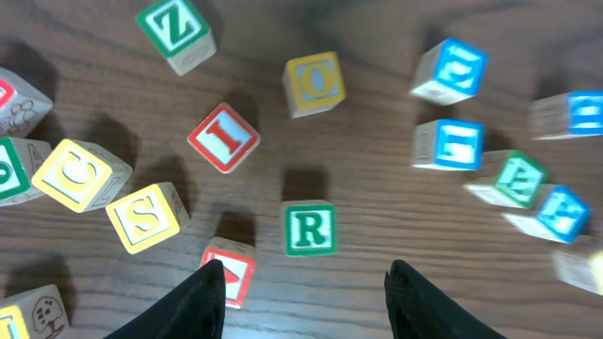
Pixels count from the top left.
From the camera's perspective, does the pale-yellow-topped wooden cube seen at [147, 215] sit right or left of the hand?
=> left
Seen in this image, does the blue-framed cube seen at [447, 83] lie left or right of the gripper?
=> right
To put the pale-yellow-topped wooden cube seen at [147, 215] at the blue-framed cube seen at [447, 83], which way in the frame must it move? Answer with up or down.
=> up
